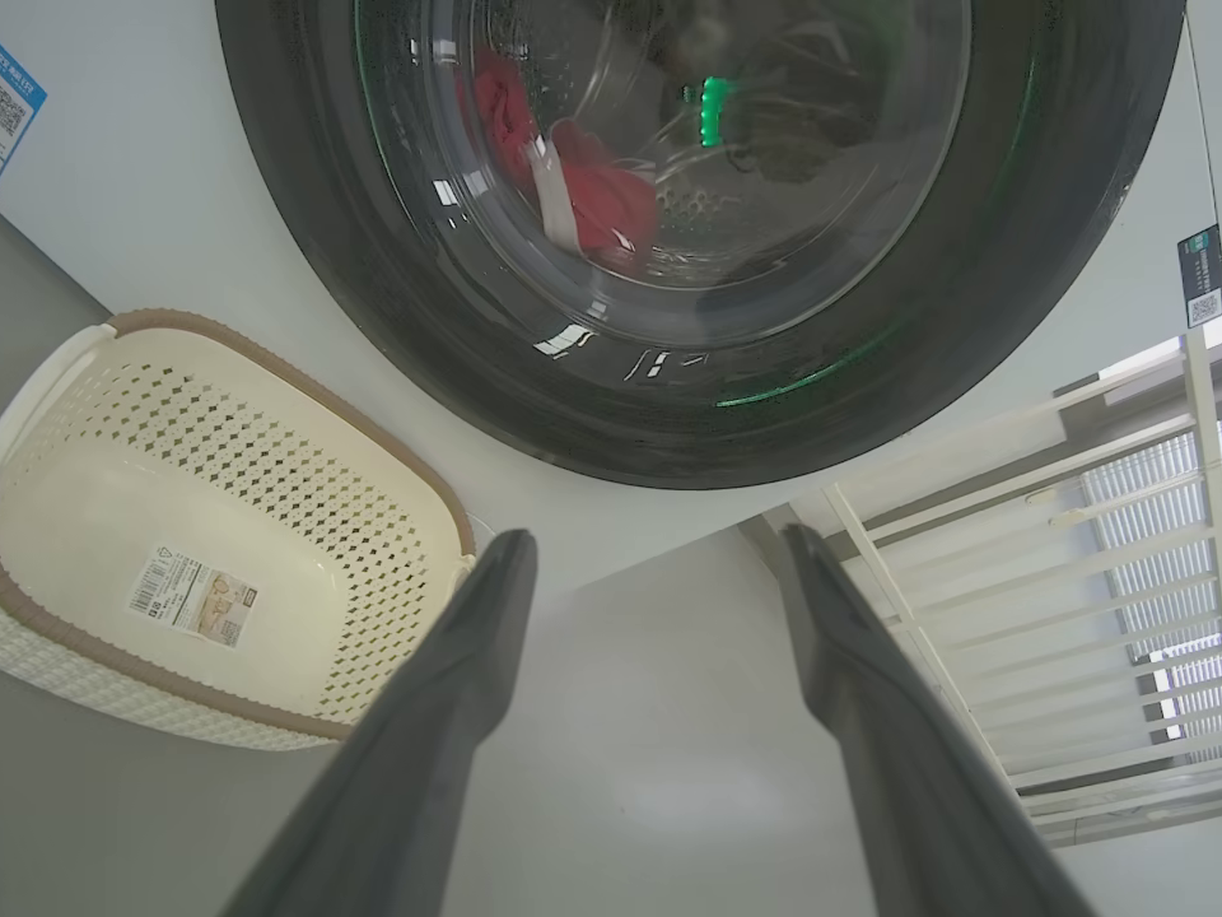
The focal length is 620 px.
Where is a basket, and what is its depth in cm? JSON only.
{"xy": [211, 562], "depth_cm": 48.5}
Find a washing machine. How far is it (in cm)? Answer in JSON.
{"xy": [675, 246], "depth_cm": 48.9}
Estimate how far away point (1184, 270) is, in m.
0.387
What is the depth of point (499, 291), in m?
0.402
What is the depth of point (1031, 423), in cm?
155.3
